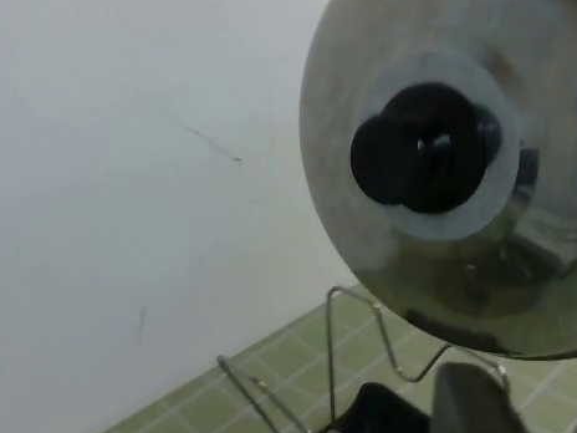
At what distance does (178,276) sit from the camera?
25.13 inches

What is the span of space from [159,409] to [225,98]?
0.29 m

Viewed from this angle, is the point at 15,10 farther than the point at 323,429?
No

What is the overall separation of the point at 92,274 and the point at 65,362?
0.08 m

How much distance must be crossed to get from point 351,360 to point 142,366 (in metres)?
0.21

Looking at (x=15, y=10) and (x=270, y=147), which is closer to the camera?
(x=15, y=10)

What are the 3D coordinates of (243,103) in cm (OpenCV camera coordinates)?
(-3.7, -9.2, 61.1)

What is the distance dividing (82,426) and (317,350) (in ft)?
0.80

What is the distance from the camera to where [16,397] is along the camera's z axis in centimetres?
56.6

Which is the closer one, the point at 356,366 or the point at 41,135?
the point at 41,135

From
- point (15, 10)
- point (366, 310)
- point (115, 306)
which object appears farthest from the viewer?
point (366, 310)

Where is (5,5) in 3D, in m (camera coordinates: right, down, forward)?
(-0.168, -0.125, 0.441)

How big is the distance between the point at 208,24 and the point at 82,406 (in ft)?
1.08

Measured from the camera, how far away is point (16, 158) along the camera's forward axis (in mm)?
490

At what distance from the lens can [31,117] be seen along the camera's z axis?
0.48 m

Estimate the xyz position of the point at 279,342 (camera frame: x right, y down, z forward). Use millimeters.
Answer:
(-10, 129, 766)

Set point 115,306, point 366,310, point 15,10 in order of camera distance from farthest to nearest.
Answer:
point 366,310 > point 115,306 > point 15,10

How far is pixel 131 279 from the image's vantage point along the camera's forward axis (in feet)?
1.98

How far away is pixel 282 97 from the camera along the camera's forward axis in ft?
2.10

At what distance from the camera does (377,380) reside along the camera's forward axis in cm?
71.0

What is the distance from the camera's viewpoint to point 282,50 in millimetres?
618

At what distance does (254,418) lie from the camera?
66.1 centimetres

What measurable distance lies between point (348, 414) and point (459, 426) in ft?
1.89
